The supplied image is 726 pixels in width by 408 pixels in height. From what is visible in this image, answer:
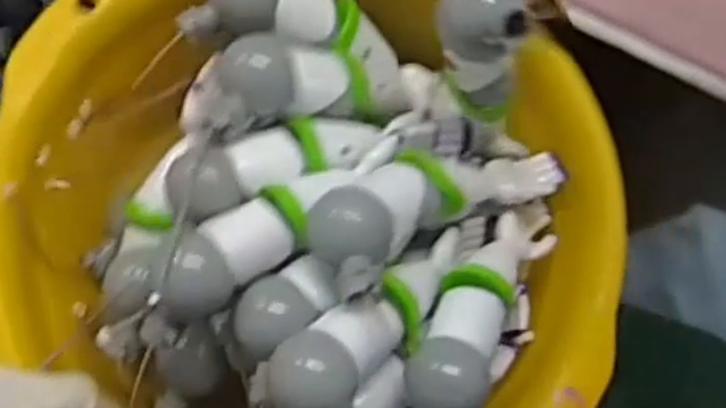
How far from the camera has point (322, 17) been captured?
433mm

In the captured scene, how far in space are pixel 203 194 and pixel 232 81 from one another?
0.056 meters

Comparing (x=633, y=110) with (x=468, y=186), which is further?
(x=633, y=110)

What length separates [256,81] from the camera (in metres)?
0.396

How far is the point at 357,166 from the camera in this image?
0.407 m

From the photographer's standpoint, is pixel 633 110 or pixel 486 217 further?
pixel 633 110

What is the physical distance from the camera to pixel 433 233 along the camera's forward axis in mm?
431

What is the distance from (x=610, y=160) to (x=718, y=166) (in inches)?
5.23

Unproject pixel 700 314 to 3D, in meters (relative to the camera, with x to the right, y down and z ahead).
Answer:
(0.197, 0.065, 0.502)

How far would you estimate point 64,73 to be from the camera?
0.408m

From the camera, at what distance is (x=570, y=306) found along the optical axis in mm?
424

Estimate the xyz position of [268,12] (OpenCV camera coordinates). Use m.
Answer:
(-0.045, -0.092, 0.422)

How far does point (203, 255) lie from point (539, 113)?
192mm

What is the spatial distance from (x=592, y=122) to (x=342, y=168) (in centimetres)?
12.9

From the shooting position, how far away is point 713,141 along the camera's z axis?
0.522m

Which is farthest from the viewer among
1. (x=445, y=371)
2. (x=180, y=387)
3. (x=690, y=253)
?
(x=690, y=253)

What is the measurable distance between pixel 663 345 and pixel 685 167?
112 mm

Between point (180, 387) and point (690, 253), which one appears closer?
point (180, 387)

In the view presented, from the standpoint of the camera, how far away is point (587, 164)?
43.4 cm

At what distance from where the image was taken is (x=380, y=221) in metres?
0.365

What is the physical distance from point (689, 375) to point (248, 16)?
1.041 ft

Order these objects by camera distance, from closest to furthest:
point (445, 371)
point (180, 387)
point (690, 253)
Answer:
point (445, 371)
point (180, 387)
point (690, 253)

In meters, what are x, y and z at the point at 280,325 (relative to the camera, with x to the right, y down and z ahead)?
(-0.035, 0.051, 0.368)
